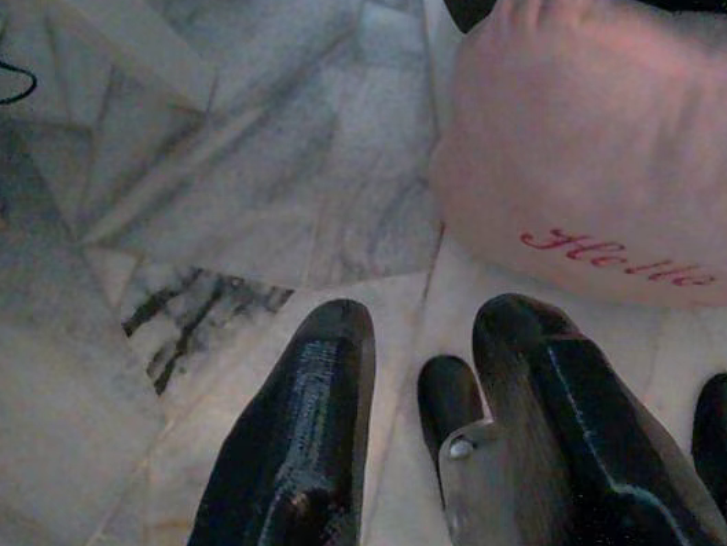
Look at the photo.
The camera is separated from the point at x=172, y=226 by 0.69 m.
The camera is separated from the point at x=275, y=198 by 0.67 m.
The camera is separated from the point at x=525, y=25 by 0.30 m.
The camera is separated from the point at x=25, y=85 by 0.72 m.
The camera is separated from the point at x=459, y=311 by 0.64 m.
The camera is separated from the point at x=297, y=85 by 0.68 m.
